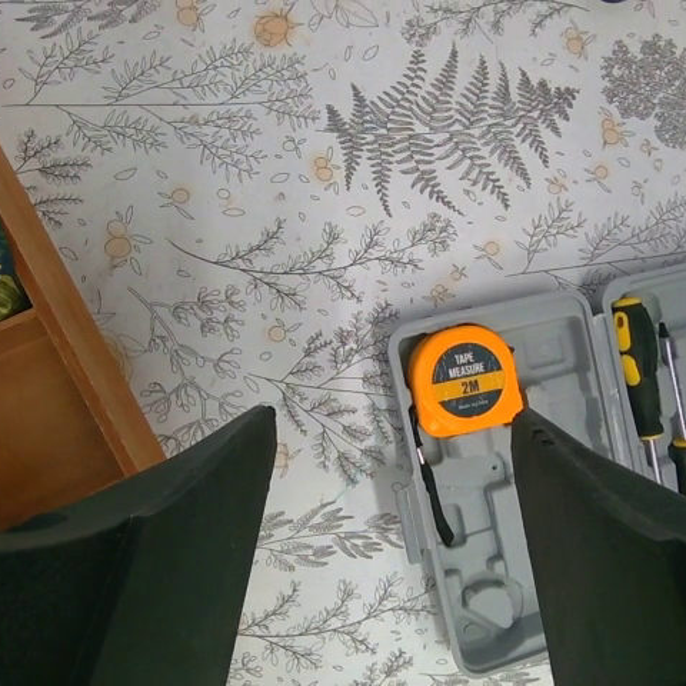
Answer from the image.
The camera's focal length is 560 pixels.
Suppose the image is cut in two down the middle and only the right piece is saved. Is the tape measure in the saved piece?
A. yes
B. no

A. yes

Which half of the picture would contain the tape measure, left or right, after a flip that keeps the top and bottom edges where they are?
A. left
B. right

A. left

